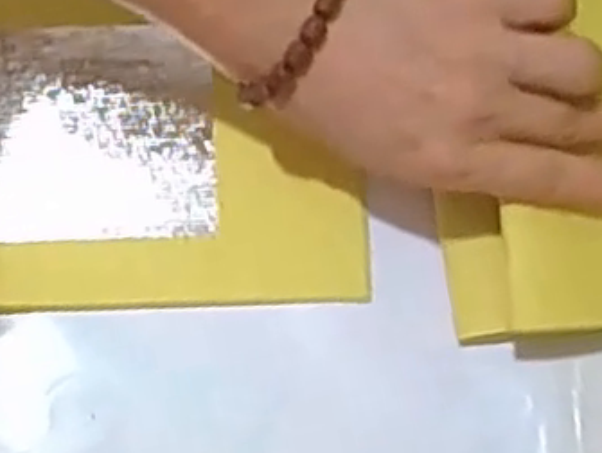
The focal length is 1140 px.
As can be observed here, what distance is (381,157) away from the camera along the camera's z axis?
390mm

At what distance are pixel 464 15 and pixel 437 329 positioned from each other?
13.2cm

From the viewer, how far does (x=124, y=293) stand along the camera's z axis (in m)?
0.44

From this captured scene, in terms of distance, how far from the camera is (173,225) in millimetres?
447

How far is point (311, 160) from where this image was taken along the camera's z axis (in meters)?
0.46

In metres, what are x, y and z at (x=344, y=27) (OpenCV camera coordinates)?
(0.014, -0.065, 0.378)

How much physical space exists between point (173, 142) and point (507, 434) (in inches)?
6.80

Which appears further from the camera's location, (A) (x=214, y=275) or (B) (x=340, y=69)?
(A) (x=214, y=275)

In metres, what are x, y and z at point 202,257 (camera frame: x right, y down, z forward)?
(-0.039, 0.012, 0.445)

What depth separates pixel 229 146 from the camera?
18.05 inches

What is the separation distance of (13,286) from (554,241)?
0.21 metres

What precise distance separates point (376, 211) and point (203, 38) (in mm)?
124

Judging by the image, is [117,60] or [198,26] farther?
[117,60]

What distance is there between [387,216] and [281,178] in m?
0.04

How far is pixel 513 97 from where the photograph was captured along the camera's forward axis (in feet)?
1.26

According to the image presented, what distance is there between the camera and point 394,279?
0.46 meters

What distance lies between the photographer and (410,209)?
458 mm

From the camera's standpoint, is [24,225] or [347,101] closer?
[347,101]

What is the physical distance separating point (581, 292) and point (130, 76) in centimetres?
19.7

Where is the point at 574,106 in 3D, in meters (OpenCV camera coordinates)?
(0.093, -0.041, 0.397)

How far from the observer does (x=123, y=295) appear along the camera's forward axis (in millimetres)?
437
